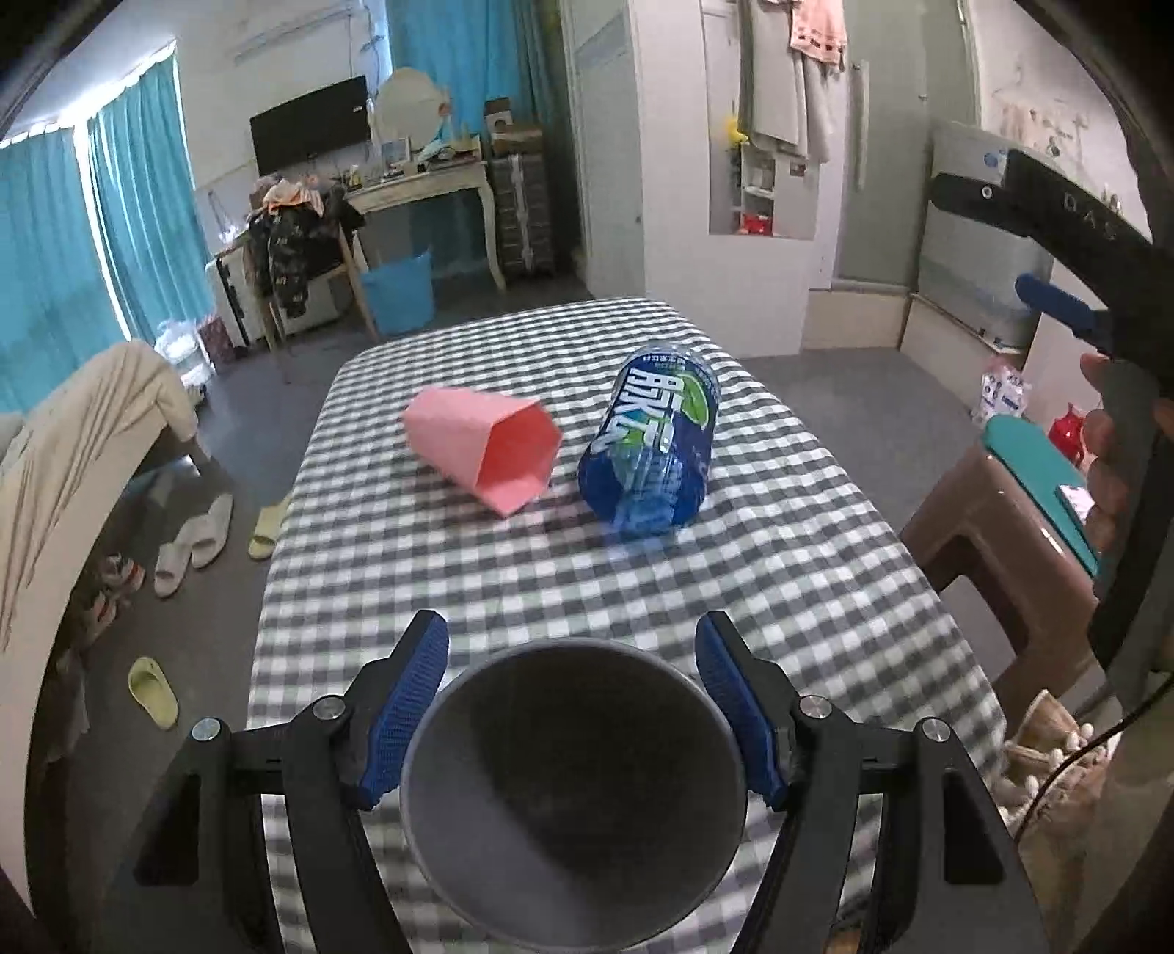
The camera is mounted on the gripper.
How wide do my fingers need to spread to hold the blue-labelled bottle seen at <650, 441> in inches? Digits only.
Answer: 2.4
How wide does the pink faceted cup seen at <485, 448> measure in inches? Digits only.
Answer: 2.4
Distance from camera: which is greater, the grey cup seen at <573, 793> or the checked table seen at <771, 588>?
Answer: checked table
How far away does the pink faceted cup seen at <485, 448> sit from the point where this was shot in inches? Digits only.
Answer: 9.7
